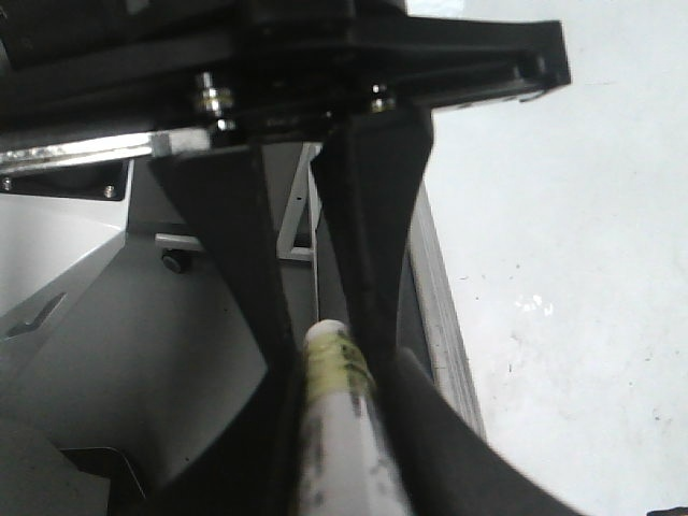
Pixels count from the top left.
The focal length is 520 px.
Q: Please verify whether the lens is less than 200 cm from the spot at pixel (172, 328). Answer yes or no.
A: Yes.
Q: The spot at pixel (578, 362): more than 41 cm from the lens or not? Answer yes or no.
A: No.
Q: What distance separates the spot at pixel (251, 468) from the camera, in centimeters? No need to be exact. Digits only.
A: 7
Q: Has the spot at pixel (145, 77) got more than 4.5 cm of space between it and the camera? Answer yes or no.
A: Yes.
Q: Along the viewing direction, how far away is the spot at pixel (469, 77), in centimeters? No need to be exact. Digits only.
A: 13
